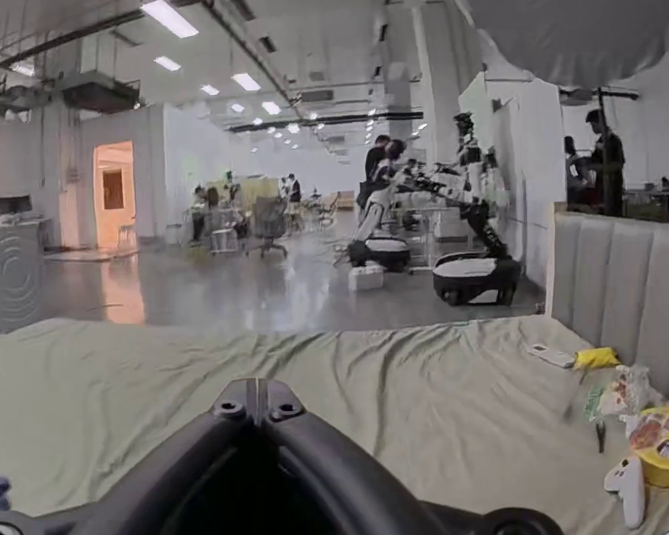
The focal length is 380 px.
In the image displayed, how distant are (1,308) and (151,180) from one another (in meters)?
5.273

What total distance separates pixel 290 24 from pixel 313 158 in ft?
10.818

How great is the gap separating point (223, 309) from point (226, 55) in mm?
6293

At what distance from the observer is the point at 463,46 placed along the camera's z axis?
5.528 metres

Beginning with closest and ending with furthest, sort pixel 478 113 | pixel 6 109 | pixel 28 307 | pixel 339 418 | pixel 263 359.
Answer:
pixel 339 418, pixel 263 359, pixel 28 307, pixel 478 113, pixel 6 109

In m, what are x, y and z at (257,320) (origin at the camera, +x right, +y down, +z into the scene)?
(-0.600, 0.426, 2.937)

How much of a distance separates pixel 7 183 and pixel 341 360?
8112mm

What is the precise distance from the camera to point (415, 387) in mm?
857

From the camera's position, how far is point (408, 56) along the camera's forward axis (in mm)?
6809

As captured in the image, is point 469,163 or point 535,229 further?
point 535,229

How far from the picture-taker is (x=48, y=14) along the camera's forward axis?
486.9 cm

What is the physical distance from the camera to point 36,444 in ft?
1.716

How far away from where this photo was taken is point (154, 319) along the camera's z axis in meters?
2.940

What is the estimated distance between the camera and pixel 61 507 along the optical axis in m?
0.399

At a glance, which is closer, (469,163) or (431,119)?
(469,163)

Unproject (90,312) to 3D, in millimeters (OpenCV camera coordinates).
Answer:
(-2205, 474, 2966)

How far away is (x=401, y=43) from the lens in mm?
6760

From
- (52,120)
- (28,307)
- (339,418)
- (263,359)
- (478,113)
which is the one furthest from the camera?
(52,120)

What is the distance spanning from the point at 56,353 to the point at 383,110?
24.625 ft

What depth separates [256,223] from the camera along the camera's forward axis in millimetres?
5576

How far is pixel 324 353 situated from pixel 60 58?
8.643 meters

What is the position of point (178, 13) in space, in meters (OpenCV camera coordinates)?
(-1.887, -3.264, 3.796)
